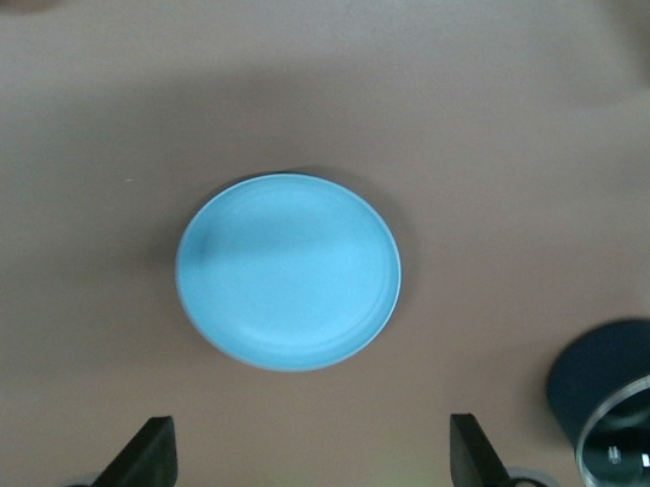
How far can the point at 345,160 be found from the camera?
1.304 ft

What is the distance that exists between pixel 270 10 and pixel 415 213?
202 millimetres

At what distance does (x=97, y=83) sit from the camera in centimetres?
37.4

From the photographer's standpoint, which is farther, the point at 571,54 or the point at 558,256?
the point at 558,256

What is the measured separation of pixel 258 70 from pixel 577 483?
60.4 centimetres

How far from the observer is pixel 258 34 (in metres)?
0.358

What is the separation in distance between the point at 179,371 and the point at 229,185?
0.215 m

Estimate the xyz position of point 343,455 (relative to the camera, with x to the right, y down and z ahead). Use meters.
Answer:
(0.022, 0.248, 0.540)

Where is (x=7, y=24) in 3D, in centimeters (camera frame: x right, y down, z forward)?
(-23.5, -16.3, 35.8)

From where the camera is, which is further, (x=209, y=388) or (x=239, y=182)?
(x=209, y=388)

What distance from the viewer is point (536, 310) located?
45.7cm

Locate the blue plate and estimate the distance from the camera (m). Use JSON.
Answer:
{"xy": [288, 271], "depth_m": 0.437}

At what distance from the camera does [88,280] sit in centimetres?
44.7

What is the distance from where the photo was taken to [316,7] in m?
0.349

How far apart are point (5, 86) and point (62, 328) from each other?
22.8cm

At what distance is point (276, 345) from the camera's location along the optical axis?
1.525 ft

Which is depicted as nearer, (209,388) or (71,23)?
(71,23)

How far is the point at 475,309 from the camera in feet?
1.498
